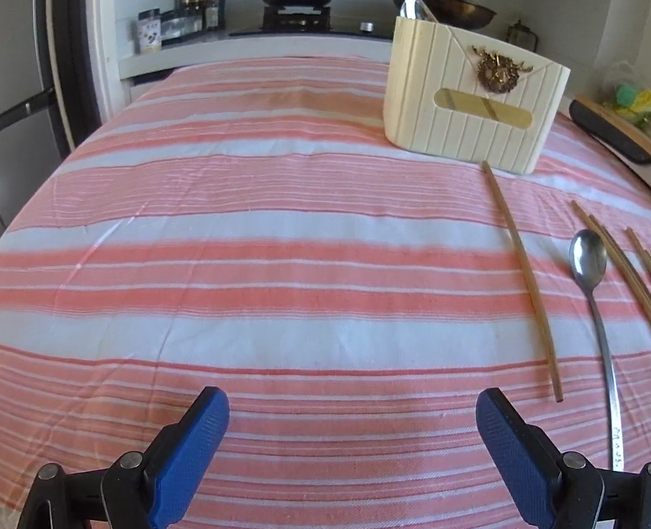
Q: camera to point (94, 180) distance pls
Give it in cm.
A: 23.6
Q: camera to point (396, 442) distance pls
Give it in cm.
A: 10.6
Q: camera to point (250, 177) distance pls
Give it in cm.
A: 23.1
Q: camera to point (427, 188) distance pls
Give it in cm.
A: 23.3
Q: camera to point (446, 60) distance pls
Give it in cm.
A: 21.9
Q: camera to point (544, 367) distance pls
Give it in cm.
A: 12.9
